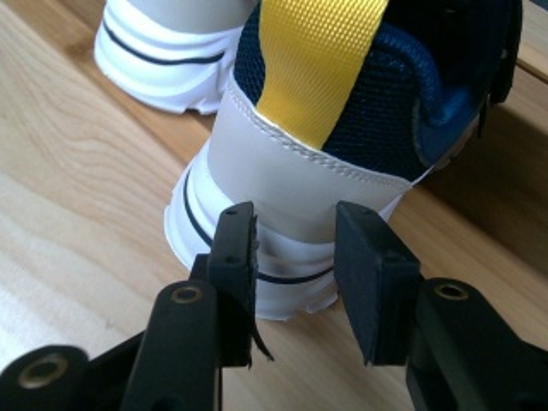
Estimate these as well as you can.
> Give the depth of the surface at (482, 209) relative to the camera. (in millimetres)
Roughly 196 mm.
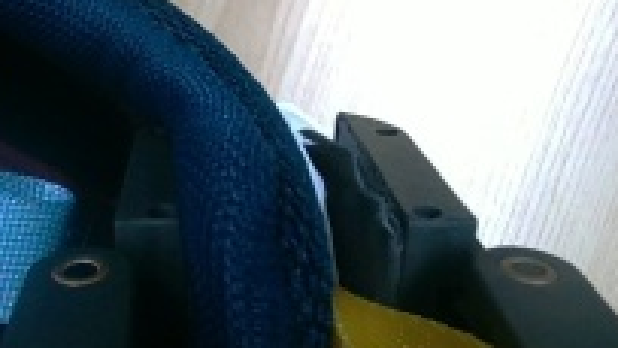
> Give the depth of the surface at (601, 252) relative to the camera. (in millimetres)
Roughly 176 mm.
